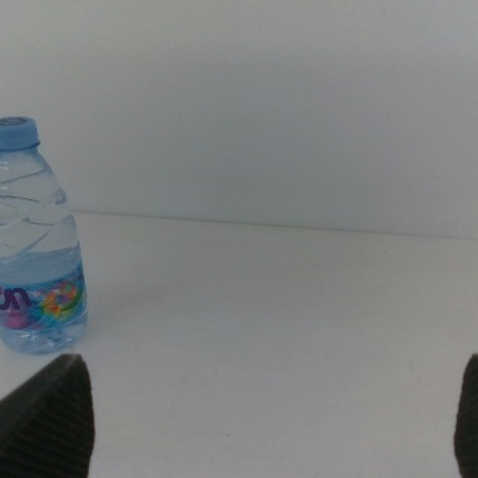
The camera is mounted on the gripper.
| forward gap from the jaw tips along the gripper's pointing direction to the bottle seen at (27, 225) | 27.4 centimetres |
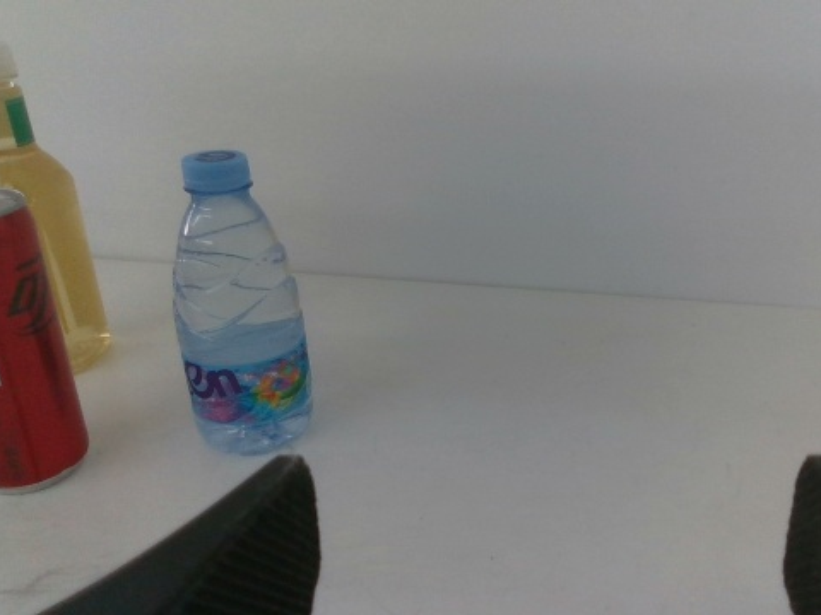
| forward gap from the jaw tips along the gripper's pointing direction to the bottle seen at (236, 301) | 27.5 centimetres |
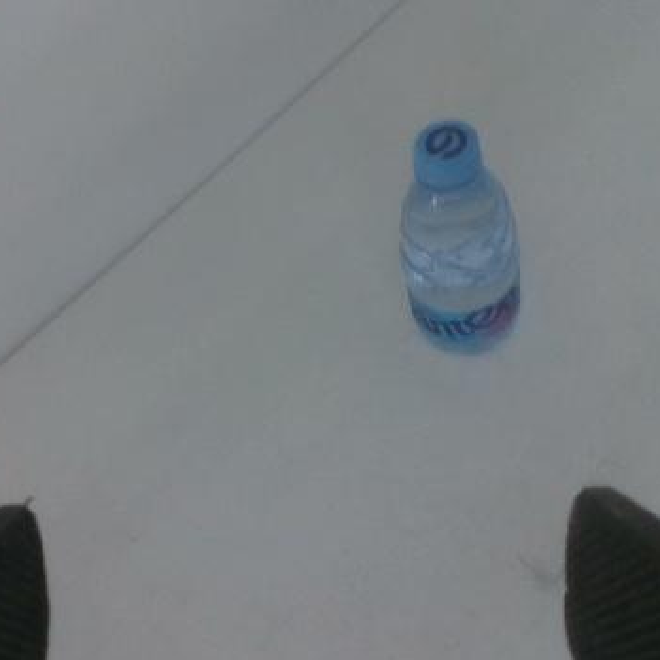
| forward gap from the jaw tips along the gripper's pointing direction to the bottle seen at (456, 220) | 31.1 centimetres |
